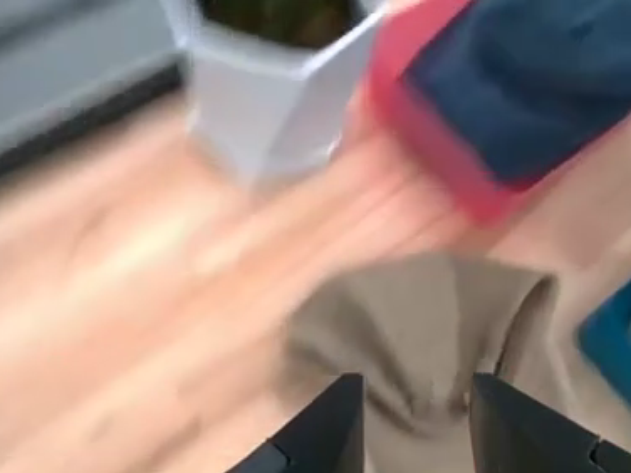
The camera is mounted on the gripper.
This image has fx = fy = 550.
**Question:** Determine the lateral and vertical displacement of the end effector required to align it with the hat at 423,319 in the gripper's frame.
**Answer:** right by 28 mm and down by 90 mm

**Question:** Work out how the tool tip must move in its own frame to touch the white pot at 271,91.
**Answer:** left by 75 mm, up by 67 mm and forward by 275 mm

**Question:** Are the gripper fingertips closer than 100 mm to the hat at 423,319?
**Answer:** no

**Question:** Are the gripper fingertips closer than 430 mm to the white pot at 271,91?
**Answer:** yes

